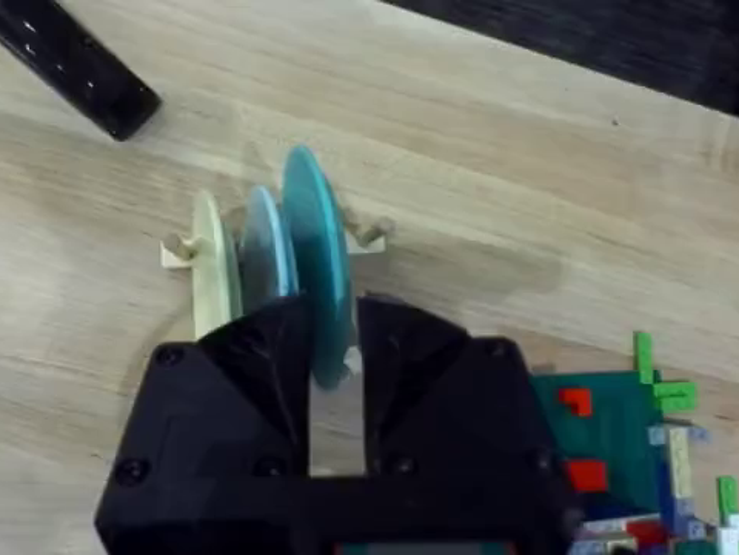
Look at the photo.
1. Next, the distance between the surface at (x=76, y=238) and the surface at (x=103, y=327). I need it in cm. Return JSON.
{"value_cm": 5.3}
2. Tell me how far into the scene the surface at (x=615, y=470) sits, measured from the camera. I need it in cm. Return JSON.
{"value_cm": 36.1}
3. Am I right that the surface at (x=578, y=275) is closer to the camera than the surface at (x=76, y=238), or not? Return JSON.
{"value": false}
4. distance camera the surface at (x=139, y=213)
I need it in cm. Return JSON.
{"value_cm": 31.5}
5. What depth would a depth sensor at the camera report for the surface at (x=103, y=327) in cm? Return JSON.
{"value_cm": 30.6}
